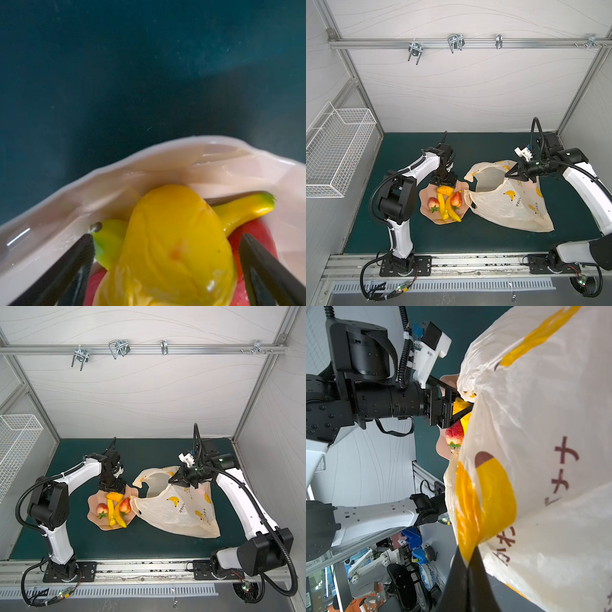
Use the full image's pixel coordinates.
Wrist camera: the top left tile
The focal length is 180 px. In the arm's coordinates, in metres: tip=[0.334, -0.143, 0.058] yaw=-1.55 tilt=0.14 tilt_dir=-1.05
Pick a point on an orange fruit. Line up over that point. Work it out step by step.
Orange fruit: at (176, 247)
Going straight down, the gripper lands at: (165, 249)
Offset right in the image: about 0.003 m
Offset up in the image: about 0.017 m
Image right, in the arm's axes = (cos(yaw), sin(yaw)) = (cos(-1.55), sin(-1.55)) = (0.021, -1.000)
Image up, in the arm's axes = (-sin(yaw), cos(yaw)) = (1.000, 0.021)
Move = offset right * image right + offset up * image up = 0.003 * (0.021, -1.000) + 0.017 * (1.000, 0.021) = (0.017, -0.003) m
Goal = tip + move = (0.334, -0.143) + (0.017, -0.003) = (0.351, -0.146) m
Distance to move = sqrt(0.017^2 + (-0.003)^2) = 0.017 m
Lined up already (within 0.02 m)? 0.017 < 0.02, so yes
